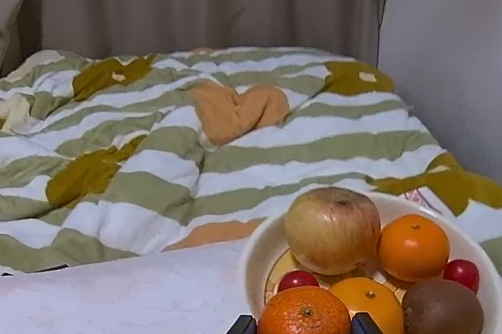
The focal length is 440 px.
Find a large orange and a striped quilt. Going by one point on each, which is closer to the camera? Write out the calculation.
Large orange: pixel (414, 244), depth ≈ 32.9 cm
Striped quilt: pixel (66, 160), depth ≈ 74.1 cm
Compare the depths: 32.9 < 74.1
Closer to the camera: large orange
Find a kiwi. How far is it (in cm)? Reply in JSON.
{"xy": [443, 310], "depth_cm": 28.6}
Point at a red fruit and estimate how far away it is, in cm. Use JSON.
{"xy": [463, 271], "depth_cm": 32.5}
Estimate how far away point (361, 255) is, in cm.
32.5
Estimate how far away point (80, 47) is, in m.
1.19
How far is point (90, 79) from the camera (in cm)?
99.8
